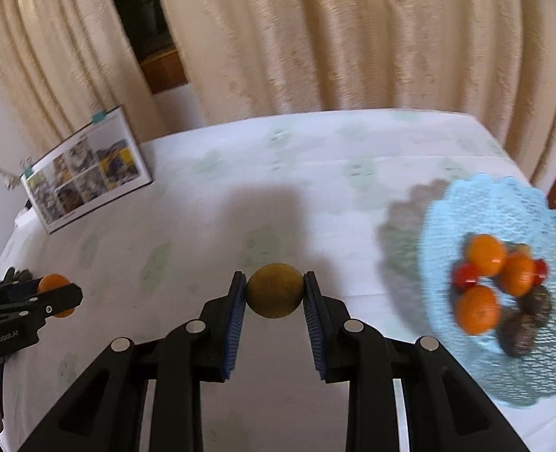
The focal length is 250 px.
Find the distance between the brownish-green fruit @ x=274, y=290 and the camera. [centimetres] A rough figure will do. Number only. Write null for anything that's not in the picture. 11
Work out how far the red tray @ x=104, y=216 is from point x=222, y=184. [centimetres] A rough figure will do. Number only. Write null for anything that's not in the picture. null
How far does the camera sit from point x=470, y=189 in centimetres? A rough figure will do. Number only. 18
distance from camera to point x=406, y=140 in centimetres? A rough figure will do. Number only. 32
